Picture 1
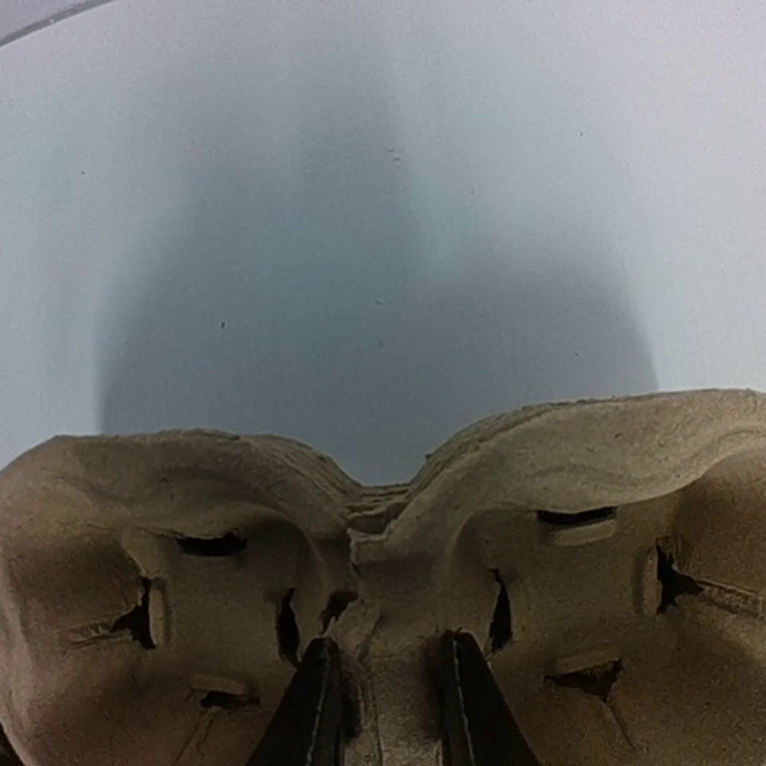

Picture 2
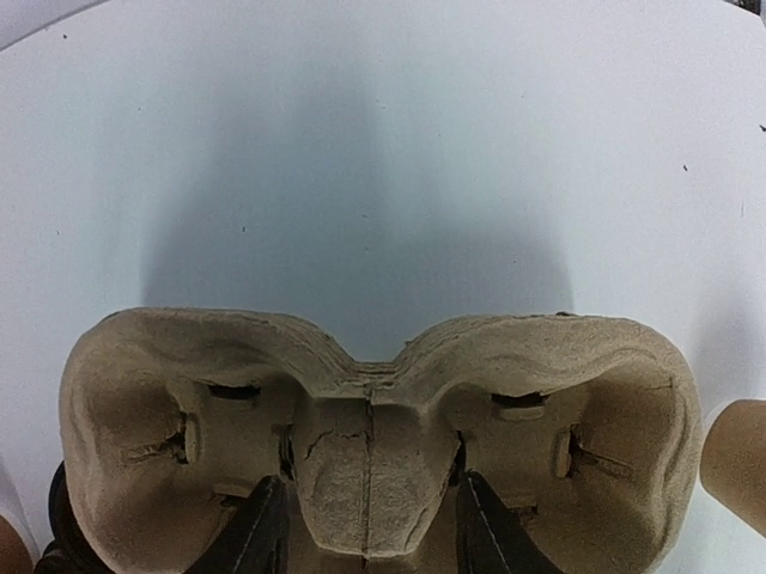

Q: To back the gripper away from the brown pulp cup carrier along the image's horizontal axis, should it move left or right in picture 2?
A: Right.
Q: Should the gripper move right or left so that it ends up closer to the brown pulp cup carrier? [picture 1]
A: Right.
